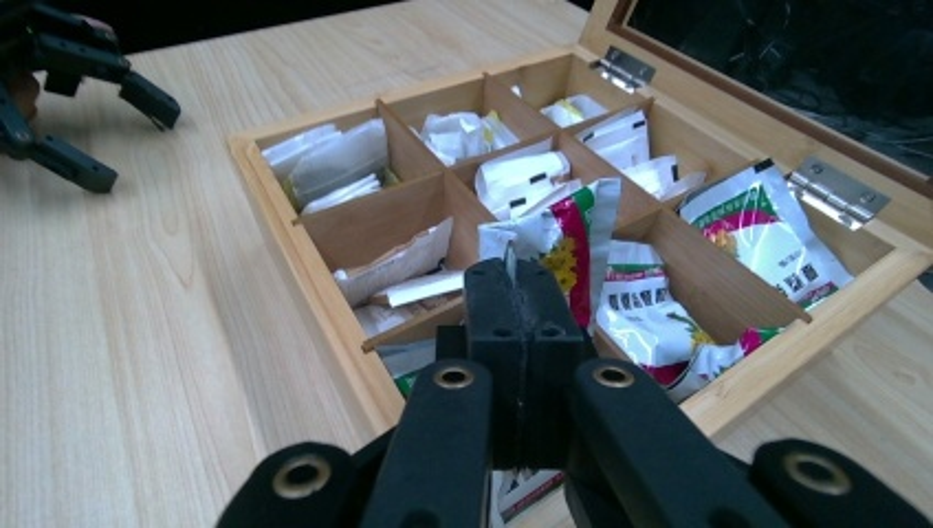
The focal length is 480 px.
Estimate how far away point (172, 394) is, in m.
0.22
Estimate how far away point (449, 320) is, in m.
0.17
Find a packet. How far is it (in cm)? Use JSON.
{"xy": [747, 212], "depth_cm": 22.6}
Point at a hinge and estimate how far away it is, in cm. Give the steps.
Location: (824, 185)
Endpoints: (826, 212), (847, 173)
Size in pixels = √((847 - 826)² + (212 - 173)²) = 44 px
Real size ≈ 2.0 cm
Distance = focal length · real size / size in pixels = 480 · 2.0 / 44 = 21.8 cm
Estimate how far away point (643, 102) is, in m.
0.27
